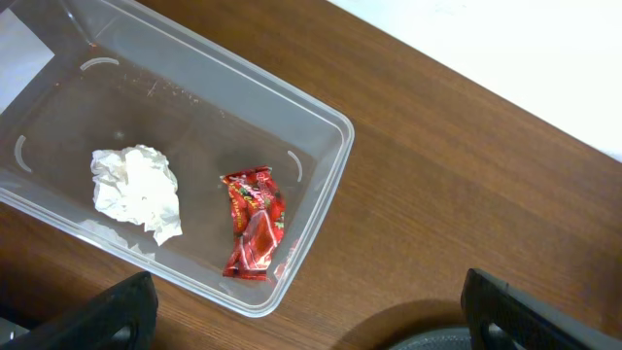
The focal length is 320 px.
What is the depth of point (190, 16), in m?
0.395
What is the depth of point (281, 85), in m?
0.287
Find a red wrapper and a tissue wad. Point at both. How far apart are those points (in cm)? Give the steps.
Red wrapper: pixel (258, 202), depth ≈ 32.1 cm
Tissue wad: pixel (134, 197), depth ≈ 29.4 cm
Gap across the image ≈ 11.2 cm
Depth gap = 32.1 − 29.4 = 2.7 cm
Straight-line distance = √(gap across the image² + depth gap²) = √(11.2² + 2.7²) = 11.5 cm
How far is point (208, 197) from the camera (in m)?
0.341
